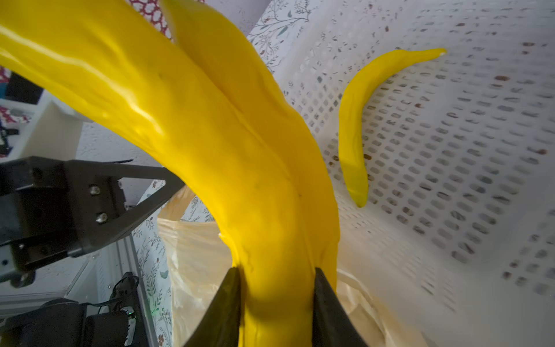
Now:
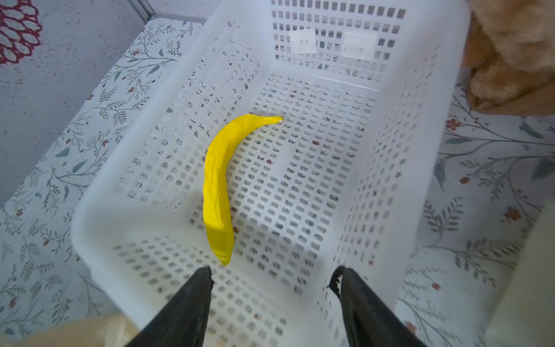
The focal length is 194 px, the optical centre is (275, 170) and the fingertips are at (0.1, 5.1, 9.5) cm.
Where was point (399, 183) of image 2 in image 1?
out of view
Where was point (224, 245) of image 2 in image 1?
[360, 186]
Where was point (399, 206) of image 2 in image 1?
out of view
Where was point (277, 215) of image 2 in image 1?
[429, 167]
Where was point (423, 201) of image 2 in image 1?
out of view
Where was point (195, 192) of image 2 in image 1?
[324, 136]
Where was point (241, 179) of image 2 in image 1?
[378, 125]
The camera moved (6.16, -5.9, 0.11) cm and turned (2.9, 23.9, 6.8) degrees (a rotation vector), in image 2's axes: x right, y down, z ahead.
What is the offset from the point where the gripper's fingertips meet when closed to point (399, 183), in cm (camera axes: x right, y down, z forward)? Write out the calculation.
Match in image 1: out of view, so can't triangulate
Depth by eye ≈ 14.1 cm
Right of the camera = (x - centre x) × depth / focal length = (399 - 275) × 14.1 / 194 = 9.0 cm
Down from the camera = (y - centre y) × depth / focal length = (183 - 170) × 14.1 / 194 = 0.9 cm
From the fingertips = (right, down, depth) - fingertips = (9.0, 0.9, 14.1) - (0.1, 5.1, 9.5) = (8.9, -4.2, 4.6) cm
Would the fingertips close on that exact spot? no
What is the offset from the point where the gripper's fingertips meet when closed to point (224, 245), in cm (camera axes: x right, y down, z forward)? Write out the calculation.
Match in image 1: (360, 186)
Lens distortion: small, but non-square pixels can throw off triangulation
Depth by eye ≈ 22.4 cm
Right of the camera ≈ -5.9 cm
Down from the camera ≈ 8.1 cm
From the fingertips = (right, down, depth) - fingertips = (-5.9, 8.1, 22.4) - (0.1, 5.1, 9.5) = (-6.0, 3.0, 12.9) cm
Would the fingertips close on that exact spot? no
